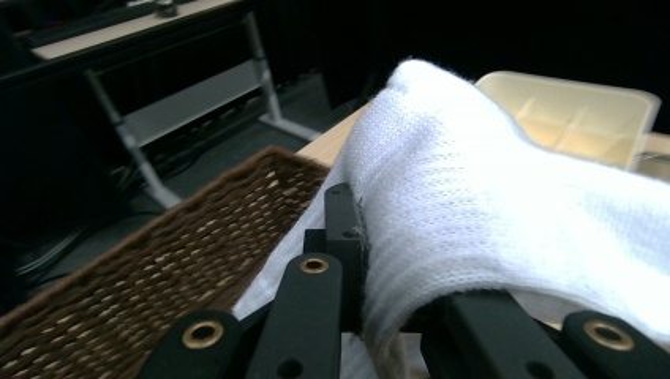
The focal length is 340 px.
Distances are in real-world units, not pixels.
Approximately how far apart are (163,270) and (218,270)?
0.060 meters

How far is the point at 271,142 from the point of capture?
6.366ft

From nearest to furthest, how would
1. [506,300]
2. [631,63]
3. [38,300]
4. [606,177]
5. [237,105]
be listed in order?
[506,300]
[606,177]
[38,300]
[631,63]
[237,105]

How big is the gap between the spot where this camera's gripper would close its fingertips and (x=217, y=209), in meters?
0.243

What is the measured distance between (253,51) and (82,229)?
1.151 m

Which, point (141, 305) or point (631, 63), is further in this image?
point (631, 63)

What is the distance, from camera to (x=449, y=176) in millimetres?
79

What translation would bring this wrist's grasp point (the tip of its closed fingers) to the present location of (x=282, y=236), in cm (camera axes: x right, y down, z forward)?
(-7.2, 4.7, 29.0)

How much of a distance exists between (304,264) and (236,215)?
0.942 feet

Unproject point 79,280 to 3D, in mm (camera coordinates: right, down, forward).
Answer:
(-192, 68, 256)

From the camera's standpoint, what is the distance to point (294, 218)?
15.58 inches

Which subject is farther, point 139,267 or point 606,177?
point 139,267

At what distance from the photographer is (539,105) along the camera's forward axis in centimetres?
47.0

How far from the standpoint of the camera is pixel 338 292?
0.064 m

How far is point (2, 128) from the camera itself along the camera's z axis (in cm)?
108.6

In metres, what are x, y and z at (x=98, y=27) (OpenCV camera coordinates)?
(-0.818, -0.562, 1.176)

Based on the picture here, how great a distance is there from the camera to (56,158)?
3.975 ft

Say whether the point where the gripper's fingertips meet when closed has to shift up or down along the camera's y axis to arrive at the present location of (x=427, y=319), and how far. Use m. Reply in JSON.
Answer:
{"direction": "down", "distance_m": 0.020}

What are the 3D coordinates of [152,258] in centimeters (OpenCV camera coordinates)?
(-15.6, 5.9, 29.2)

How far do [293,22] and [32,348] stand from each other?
2301mm

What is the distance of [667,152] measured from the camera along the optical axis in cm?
43.2

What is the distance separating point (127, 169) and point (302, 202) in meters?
1.661

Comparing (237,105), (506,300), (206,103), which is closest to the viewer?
(506,300)

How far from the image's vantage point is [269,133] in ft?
6.619

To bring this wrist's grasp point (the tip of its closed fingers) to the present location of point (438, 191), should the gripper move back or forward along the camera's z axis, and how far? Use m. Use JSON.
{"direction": "back", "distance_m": 0.036}

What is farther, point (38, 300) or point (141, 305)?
point (141, 305)

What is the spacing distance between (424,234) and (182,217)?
0.274m
